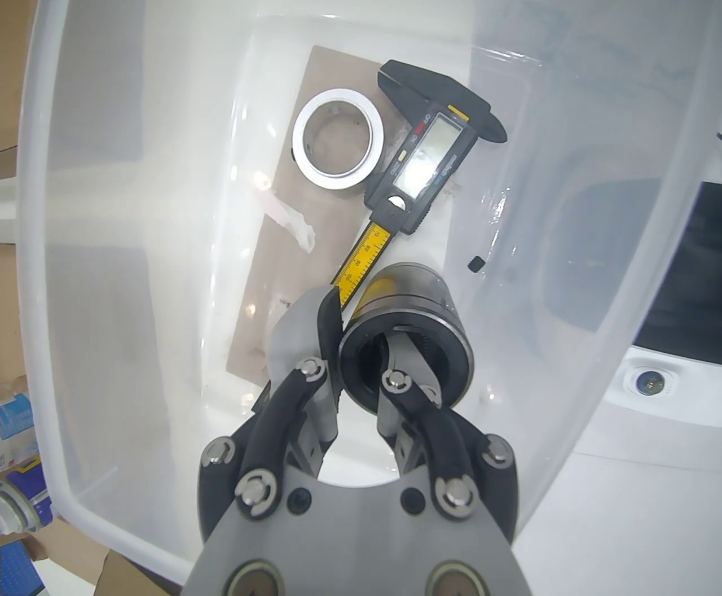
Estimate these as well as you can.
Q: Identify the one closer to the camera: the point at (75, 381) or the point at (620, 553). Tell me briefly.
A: The point at (75, 381), I think.
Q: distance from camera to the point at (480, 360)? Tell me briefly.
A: The camera is 160 millimeters from the point at (480, 360).
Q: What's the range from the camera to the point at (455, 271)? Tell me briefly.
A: The point at (455, 271) sits about 152 millimeters away.
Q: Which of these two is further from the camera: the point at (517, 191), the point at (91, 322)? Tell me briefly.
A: I think the point at (91, 322).
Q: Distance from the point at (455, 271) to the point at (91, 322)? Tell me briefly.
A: approx 227 millimeters
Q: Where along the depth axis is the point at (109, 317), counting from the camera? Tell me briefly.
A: The depth is 174 millimeters.
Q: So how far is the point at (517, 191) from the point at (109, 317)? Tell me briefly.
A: Best guess: 262 millimeters.
